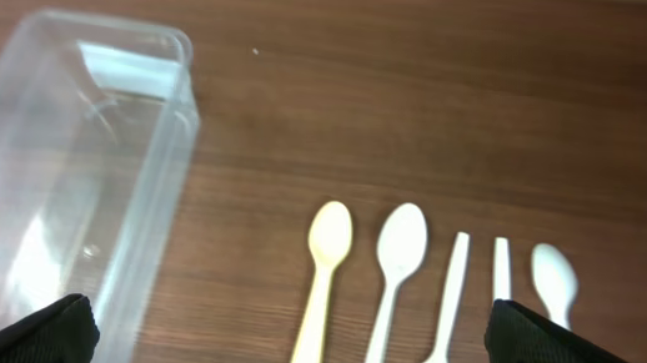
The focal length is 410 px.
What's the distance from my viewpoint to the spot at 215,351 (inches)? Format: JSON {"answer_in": 12}
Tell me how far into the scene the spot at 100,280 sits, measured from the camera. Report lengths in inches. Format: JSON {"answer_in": 12}
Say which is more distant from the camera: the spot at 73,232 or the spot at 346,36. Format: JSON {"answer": "spot at 346,36"}
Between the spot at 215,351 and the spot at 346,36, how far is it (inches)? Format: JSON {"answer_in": 13}
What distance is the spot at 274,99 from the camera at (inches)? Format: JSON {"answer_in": 15}
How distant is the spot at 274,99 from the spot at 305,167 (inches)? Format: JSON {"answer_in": 3}
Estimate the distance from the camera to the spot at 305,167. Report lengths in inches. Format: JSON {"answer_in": 14}
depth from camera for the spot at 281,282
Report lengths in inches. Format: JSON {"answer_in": 13}
